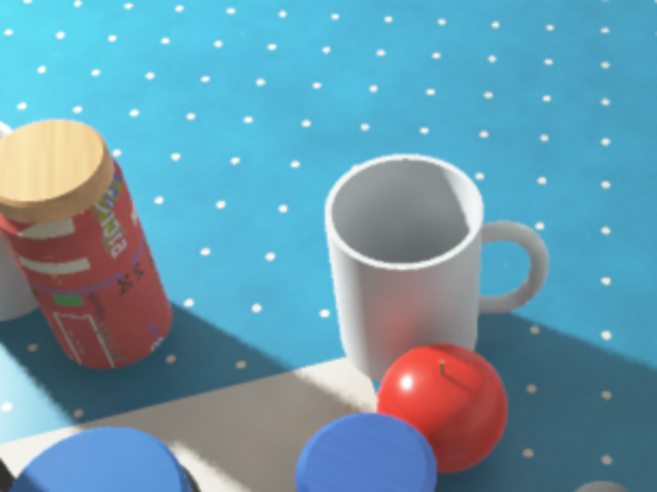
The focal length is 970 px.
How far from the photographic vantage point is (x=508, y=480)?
1.603ft

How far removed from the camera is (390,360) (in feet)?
1.694

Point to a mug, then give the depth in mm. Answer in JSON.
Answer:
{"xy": [414, 227], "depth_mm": 547}

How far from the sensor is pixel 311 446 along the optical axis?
36.1 centimetres

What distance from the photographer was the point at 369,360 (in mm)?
526

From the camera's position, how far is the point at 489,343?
0.549 m

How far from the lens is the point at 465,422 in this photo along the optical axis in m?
0.454

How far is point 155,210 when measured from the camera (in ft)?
2.117

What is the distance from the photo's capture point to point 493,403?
0.463 metres

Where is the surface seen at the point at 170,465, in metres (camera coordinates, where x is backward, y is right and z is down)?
(-0.342, -0.055, 0.078)
